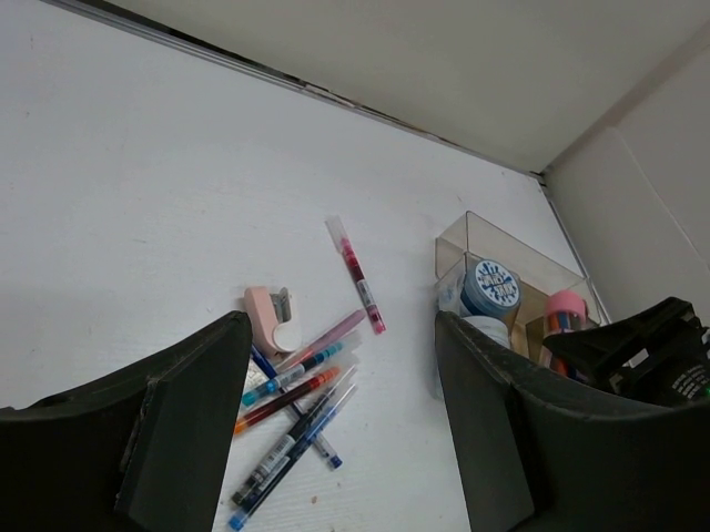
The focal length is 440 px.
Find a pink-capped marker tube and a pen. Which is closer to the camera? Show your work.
Pink-capped marker tube: pixel (341, 241), depth ≈ 48.2 cm
Pen: pixel (322, 446), depth ≈ 34.7 cm
Compare the depths: 34.7 < 48.2
Answer: pen
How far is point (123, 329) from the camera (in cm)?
31.7
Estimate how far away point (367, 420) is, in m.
0.385
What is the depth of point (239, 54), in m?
0.572
